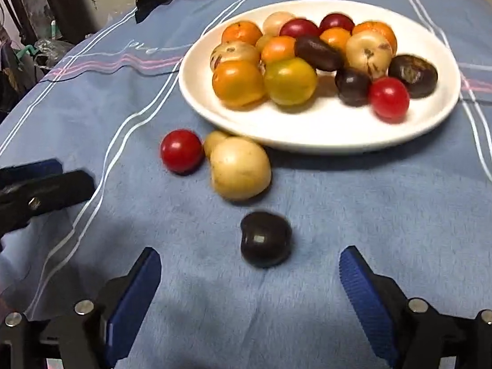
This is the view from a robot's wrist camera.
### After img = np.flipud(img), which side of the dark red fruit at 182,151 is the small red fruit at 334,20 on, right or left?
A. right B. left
A

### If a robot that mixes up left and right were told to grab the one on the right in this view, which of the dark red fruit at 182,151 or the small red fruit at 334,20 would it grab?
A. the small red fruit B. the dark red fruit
B

